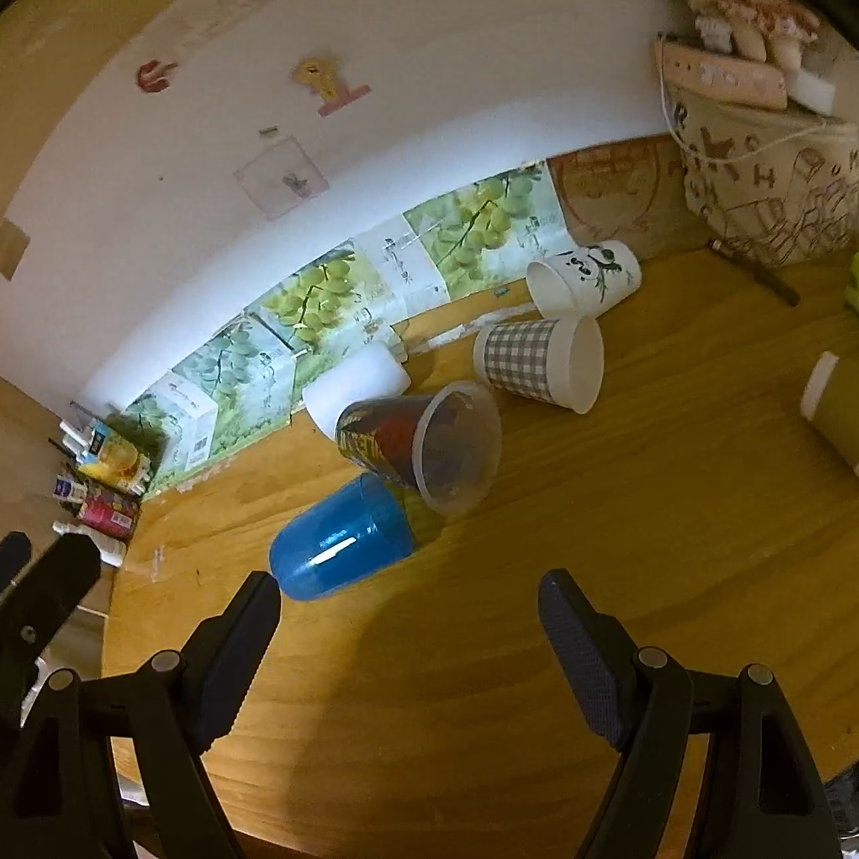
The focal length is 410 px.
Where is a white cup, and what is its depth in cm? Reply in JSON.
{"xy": [355, 387], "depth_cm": 34.8}
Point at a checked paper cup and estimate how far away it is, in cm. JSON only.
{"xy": [540, 364], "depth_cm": 25.7}
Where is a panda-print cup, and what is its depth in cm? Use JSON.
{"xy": [583, 271], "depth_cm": 27.0}
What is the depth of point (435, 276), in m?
0.42
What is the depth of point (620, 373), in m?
0.29
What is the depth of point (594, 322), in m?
0.26
